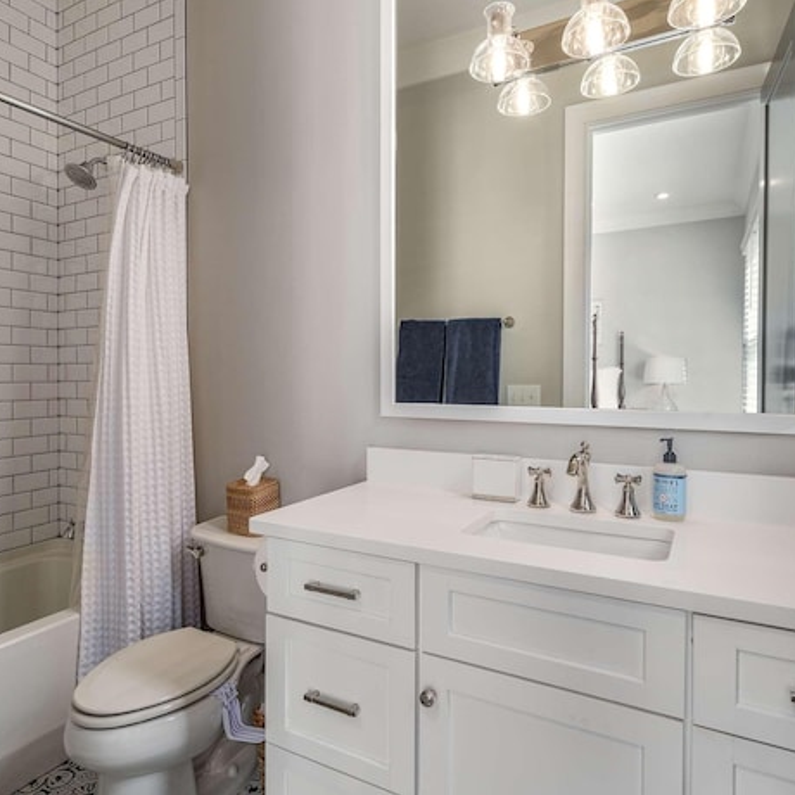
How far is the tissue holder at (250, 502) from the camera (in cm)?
181.1
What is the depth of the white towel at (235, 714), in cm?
144.6
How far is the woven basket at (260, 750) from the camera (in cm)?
157.8
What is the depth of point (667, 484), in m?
1.246
